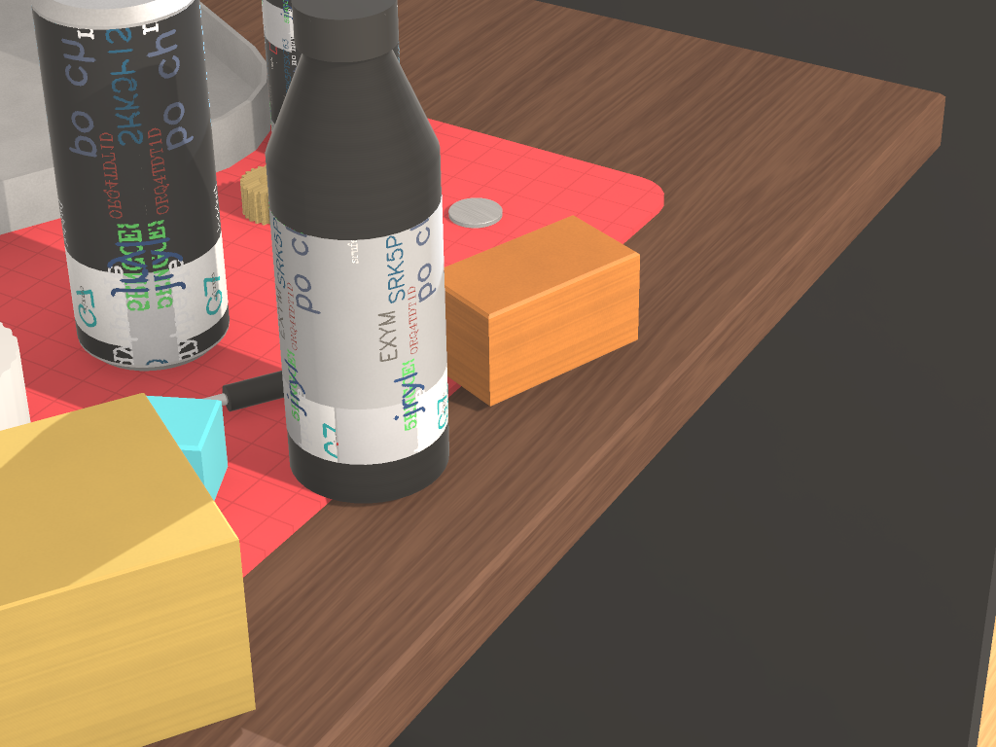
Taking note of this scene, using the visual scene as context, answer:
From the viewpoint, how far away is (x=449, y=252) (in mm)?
820

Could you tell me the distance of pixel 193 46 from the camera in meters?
0.703

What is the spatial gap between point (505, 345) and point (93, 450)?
164 mm

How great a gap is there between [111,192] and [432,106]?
0.798 feet

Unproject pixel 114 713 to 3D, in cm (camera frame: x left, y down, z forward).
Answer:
(10.2, 9.1, 58.7)

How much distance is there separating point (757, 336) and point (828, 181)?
9.0cm

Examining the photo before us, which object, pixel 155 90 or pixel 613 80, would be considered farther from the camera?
pixel 613 80

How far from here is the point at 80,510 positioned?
1.927ft

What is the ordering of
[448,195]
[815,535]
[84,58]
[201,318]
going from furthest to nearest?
[815,535]
[448,195]
[201,318]
[84,58]

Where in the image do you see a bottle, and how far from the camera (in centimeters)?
[358, 261], 64.2 centimeters

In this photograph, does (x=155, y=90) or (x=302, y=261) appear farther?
(x=155, y=90)

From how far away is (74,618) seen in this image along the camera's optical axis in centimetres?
56.6

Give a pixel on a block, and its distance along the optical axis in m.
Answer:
(539, 308), 0.727 m

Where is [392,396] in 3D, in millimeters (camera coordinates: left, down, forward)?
(32, 7, 670)

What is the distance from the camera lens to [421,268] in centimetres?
65.4

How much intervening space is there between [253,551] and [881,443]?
2.023 ft

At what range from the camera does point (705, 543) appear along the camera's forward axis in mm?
1321

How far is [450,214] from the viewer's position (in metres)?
0.840

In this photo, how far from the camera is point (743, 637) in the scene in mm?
1343
